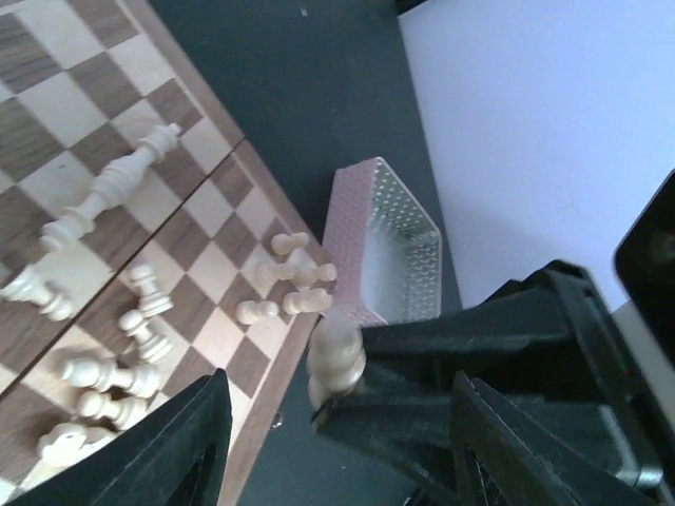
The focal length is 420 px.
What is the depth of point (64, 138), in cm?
20.3
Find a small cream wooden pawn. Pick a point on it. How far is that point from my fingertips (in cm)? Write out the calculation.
Where the fingertips would meet: at (342, 398), depth ≈ 9.6 cm
Small cream wooden pawn: at (82, 371), depth ≈ 17.9 cm
Ahead = object depth − fingertip depth = 17.9 − 9.6 = 8.3 cm
Right of the fingertips ≈ -11.3 cm
Down from the fingertips ≈ 1.8 cm
Straight-line distance = √(ahead² + right² + down²) = √(8.3² + (-11.3)² + 1.8²) = 14.1 cm
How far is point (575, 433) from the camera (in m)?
0.108
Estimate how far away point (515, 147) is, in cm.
69.1
